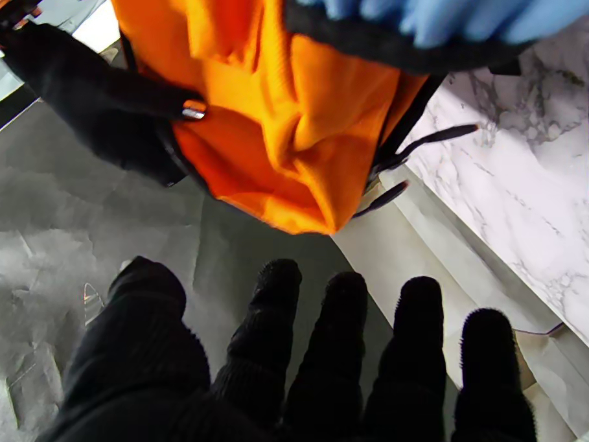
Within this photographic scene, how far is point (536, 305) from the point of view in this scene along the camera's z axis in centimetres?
54.4

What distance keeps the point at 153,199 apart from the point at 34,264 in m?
0.340

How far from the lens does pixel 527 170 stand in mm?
251

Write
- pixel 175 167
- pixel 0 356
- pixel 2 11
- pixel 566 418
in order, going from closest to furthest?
pixel 2 11 → pixel 175 167 → pixel 566 418 → pixel 0 356

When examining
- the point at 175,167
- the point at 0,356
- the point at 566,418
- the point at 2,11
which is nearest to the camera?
the point at 2,11

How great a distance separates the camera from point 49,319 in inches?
30.84

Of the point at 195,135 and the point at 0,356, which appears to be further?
the point at 0,356

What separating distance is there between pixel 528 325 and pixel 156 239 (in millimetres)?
716

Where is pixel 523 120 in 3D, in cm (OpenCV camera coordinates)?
(14.6, -6.4, 22.1)

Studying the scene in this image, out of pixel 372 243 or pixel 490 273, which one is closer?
pixel 490 273

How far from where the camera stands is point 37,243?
0.865m

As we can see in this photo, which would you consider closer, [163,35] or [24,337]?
[163,35]

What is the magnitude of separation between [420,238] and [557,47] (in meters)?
0.517

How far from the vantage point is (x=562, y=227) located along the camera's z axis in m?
0.255

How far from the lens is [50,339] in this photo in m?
0.765

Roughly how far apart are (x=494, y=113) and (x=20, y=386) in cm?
96.8

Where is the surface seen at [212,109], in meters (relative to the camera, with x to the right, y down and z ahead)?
(-0.066, -0.089, 0.293)

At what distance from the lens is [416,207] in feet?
2.171

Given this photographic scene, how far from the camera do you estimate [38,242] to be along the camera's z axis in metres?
0.865

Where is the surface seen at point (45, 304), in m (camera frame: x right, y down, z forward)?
(-0.558, 0.189, 0.800)

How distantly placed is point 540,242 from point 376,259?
0.380 m

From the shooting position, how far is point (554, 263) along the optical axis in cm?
29.7

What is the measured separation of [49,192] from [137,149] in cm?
76.4
